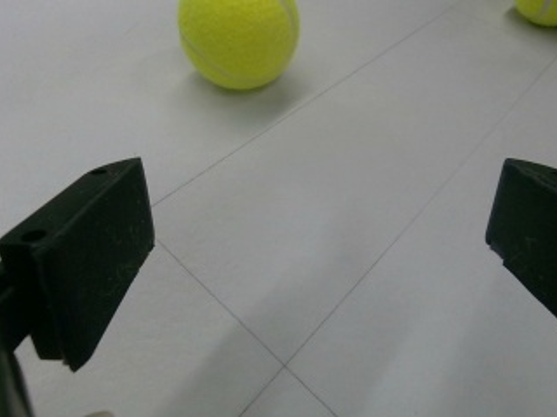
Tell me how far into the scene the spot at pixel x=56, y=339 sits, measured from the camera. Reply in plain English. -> Looks like 6.7 centimeters.
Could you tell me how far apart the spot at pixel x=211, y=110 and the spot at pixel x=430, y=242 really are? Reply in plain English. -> They're about 13.8 centimeters apart.
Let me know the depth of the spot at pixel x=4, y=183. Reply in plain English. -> Estimated at 17.7 centimeters.
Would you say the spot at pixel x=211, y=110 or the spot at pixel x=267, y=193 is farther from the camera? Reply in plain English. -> I'd go with the spot at pixel x=211, y=110.
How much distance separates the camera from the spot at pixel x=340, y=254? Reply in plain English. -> Roughly 16.3 centimeters from the viewpoint.
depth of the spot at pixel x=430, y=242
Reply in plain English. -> 16.9 centimeters, roughly.
